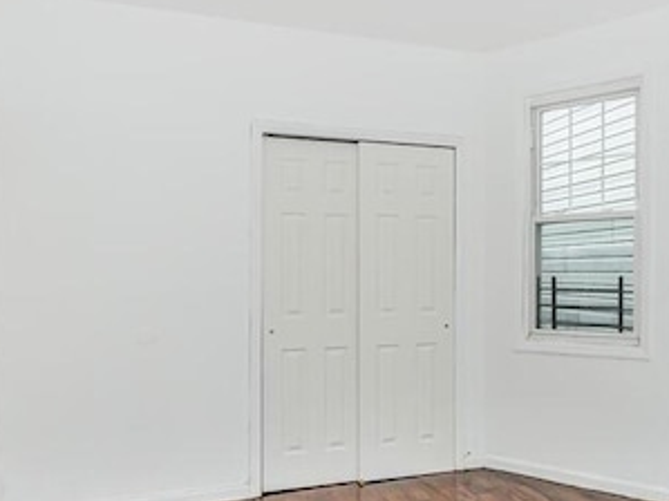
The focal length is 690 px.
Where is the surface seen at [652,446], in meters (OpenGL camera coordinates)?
(1.68, -1.04, -3.39)

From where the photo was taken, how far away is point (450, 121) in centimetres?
421

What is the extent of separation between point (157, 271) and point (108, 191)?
457mm

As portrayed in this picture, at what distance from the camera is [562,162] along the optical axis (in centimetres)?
393

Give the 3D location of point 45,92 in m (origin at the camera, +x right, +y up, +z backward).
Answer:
(-1.35, 0.75, -3.67)

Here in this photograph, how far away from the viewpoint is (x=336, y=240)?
13.3 ft

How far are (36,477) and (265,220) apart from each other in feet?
5.52

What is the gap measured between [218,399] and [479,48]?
8.31 feet

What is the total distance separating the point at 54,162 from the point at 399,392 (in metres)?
2.18

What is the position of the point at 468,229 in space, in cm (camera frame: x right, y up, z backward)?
(84, 13, -420)

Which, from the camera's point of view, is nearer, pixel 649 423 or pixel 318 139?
pixel 649 423

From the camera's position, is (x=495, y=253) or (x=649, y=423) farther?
(x=495, y=253)

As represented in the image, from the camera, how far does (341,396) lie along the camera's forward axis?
403cm

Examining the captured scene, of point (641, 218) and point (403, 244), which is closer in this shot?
point (641, 218)

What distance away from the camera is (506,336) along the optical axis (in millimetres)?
4062

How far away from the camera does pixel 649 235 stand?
136 inches

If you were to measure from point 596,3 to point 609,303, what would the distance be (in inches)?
62.6

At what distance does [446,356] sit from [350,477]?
2.99ft

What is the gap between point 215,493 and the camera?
376 centimetres

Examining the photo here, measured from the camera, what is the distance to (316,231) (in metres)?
4.03

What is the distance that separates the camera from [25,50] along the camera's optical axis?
3.66 metres
